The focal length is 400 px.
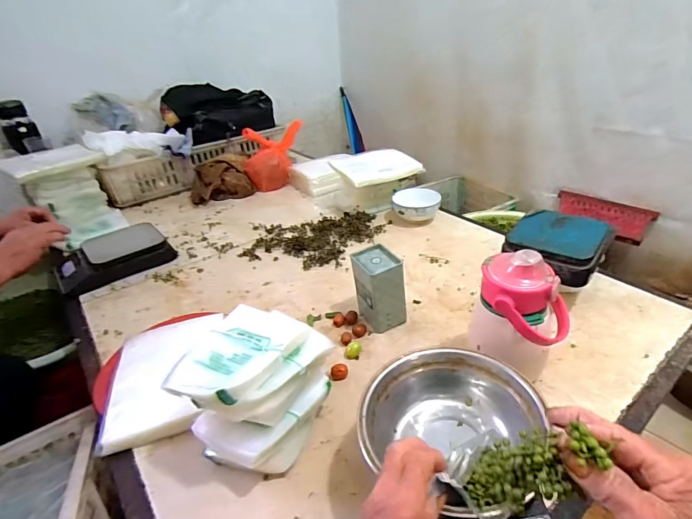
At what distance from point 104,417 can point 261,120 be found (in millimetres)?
1055

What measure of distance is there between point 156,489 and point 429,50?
62.46 inches

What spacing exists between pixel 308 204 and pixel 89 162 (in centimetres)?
61.4

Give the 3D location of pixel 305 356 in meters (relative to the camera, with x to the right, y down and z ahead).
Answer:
(-0.047, 0.115, 0.485)

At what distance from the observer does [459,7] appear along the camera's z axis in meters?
1.383

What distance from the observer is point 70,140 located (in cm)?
142.2

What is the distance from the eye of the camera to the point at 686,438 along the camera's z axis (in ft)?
2.865

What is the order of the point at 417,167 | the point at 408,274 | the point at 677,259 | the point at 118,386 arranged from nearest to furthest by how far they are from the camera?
the point at 118,386, the point at 408,274, the point at 417,167, the point at 677,259

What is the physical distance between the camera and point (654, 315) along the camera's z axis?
63.3 cm

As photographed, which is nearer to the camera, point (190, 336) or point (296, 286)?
point (190, 336)

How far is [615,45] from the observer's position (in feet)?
3.736

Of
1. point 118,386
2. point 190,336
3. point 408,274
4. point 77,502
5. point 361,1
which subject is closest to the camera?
point 77,502

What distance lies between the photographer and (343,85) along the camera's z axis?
1.944 meters

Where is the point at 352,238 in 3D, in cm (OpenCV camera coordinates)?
(1.9, -4.8, 94.9)

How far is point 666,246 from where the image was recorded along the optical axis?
1230 millimetres

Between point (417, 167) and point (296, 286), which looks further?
point (417, 167)

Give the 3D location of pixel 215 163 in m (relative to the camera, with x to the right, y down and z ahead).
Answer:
(-0.389, -0.292, 1.261)

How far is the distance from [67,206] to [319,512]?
1114 millimetres

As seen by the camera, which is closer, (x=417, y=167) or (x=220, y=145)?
(x=417, y=167)

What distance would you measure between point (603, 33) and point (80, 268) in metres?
1.514

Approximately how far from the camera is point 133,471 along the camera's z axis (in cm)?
51.0

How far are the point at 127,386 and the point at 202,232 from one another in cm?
52.9

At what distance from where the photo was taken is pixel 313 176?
118.6 centimetres
